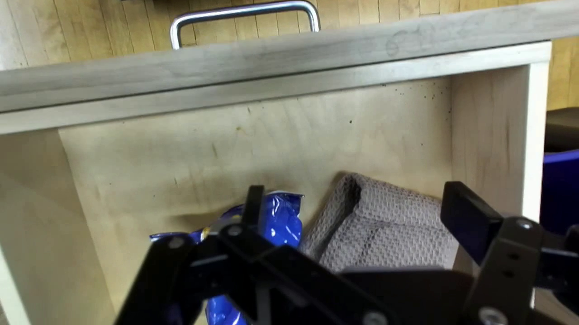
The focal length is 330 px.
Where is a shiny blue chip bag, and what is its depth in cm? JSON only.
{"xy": [280, 222], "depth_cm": 26.7}
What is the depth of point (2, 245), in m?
0.211
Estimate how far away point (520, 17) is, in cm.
18.4
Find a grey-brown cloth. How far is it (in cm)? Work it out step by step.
Pixel: (378, 228)
Endpoints: (320, 214), (455, 256)
Apparent size = √((455 - 320)² + (256 - 214)²) = 141 px
Actual size ≈ 11.6 cm
Depth = focal length × actual size / apparent size = 330 × 11.6 / 141 = 27.1 cm
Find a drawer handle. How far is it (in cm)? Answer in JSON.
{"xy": [236, 14], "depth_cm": 25.4}
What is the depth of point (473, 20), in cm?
18.6
